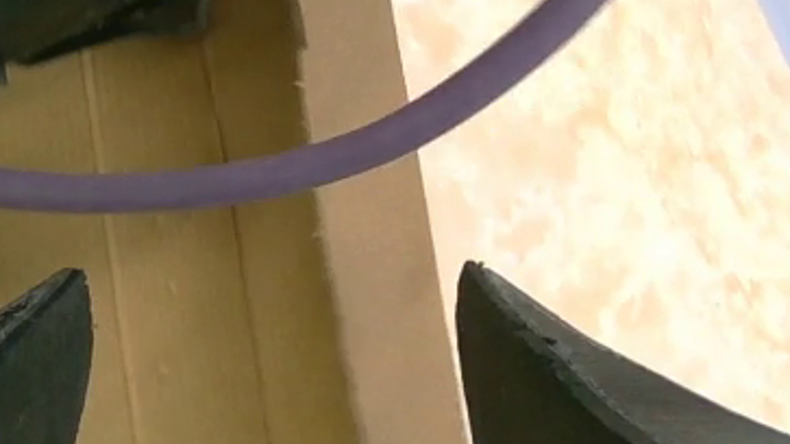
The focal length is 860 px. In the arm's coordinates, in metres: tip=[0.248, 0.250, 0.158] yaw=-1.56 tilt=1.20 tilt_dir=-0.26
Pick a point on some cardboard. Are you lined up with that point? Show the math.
Cardboard: pixel (277, 381)
Spot straight below the gripper: (14, 328)
Offset right in the image ~ 0.091 m
Offset up in the image ~ -0.016 m
Image right, in the arm's axes = (cos(yaw), sin(yaw)) = (cos(-1.56), sin(-1.56)) = (0.011, -1.000)
Image up, in the arm's axes = (-sin(yaw), cos(yaw)) = (1.000, 0.011)
Move = offset right * image right + offset up * image up = 0.091 * (0.011, -1.000) + (-0.016) * (1.000, 0.011) = (-0.015, -0.091) m
Goal = tip + move = (0.248, 0.250) + (-0.015, -0.091) = (0.233, 0.159) m
Distance to move = sqrt((-0.015)**2 + (-0.091)**2) = 0.092 m
Lined up (within 0.02 m)? 0.092 >= 0.02, so no
